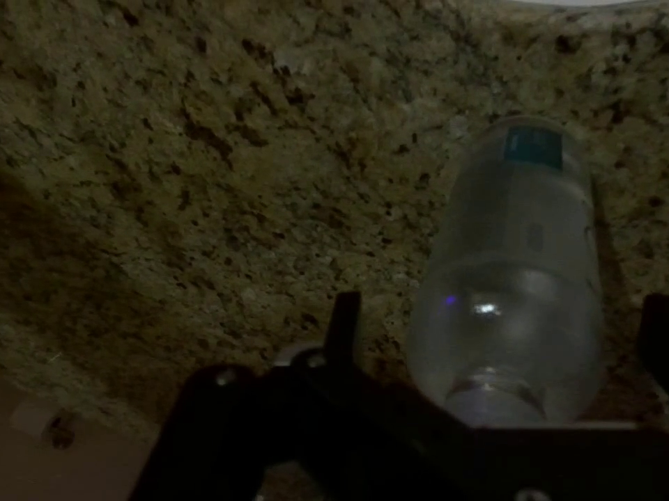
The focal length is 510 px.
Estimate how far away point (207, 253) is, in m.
0.34
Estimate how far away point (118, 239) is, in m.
0.35
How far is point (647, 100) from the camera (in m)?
0.21
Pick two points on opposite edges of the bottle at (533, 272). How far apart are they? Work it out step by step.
Physical size ≈ 5.7 cm
Edges: (426, 272), (598, 272)
Size in pixels = 598 − 426 = 172 px
